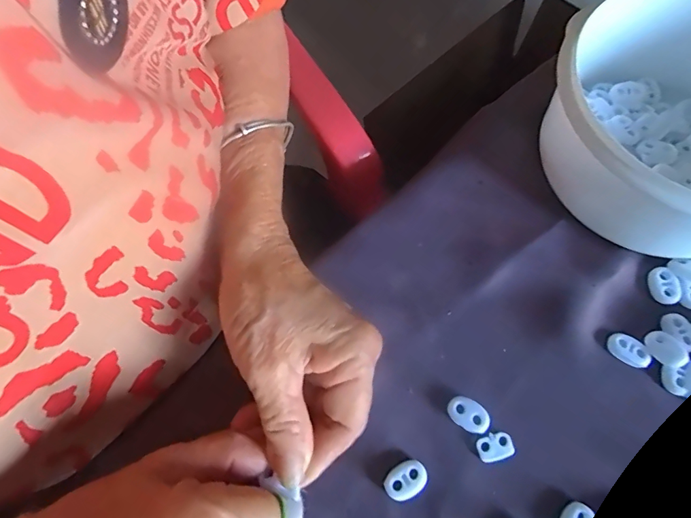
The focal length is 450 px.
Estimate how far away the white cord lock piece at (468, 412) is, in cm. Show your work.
Edge pixels: (449, 401), (489, 429)
Actual size ≈ 2.6 cm
Size in the image = √((489 − 449)² + (429 − 401)²) = 49 px
Distance from the camera = focal length × actual size / size in the image = 450 × 2.6 / 49 = 23.9 cm
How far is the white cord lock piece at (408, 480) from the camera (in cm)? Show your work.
Edge pixels: (387, 494), (424, 467)
Actual size ≈ 2.4 cm
Size in the image = √((424 − 387)² + (494 − 467)²) = 46 px
Distance from the camera = focal length × actual size / size in the image = 450 × 2.4 / 46 = 23.5 cm
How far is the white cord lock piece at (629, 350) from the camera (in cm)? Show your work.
Edge pixels: (608, 337), (650, 363)
Actual size ≈ 2.8 cm
Size in the image = √((650 − 608)² + (363 − 337)²) = 49 px
Distance from the camera = focal length × actual size / size in the image = 450 × 2.8 / 49 = 25.7 cm
